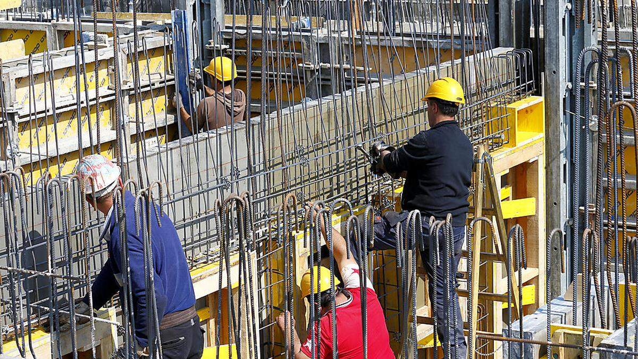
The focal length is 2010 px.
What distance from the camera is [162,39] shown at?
20.6m

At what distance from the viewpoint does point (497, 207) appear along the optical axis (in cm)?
1494

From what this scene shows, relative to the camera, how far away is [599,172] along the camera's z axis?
11.1 metres

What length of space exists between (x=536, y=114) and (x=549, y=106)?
0.63 ft

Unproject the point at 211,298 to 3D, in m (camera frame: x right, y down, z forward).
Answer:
(-0.76, 0.84, 14.25)

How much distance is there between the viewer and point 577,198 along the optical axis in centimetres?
1333

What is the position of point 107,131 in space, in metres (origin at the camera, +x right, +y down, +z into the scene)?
(-2.00, -0.46, 19.00)

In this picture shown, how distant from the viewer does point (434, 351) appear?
36.0 ft

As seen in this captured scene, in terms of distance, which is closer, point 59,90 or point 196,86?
point 59,90

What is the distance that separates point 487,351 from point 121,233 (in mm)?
8283

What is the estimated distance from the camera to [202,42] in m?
22.3

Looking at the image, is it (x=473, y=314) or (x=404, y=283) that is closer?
(x=404, y=283)

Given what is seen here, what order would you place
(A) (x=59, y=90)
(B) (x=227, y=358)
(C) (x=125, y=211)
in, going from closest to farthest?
(C) (x=125, y=211), (B) (x=227, y=358), (A) (x=59, y=90)

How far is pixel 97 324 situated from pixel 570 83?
8258 mm

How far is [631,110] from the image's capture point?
10781mm

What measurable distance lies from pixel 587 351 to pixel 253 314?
6.01 feet

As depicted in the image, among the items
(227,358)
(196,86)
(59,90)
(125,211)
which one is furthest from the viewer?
(196,86)

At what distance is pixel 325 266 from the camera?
1464cm

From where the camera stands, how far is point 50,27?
76.3ft

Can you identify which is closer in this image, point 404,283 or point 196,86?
point 404,283

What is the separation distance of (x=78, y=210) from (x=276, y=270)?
175 cm

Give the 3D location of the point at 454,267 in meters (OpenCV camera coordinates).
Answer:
(0.78, 0.51, 11.59)

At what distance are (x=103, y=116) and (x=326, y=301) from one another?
20.2 feet
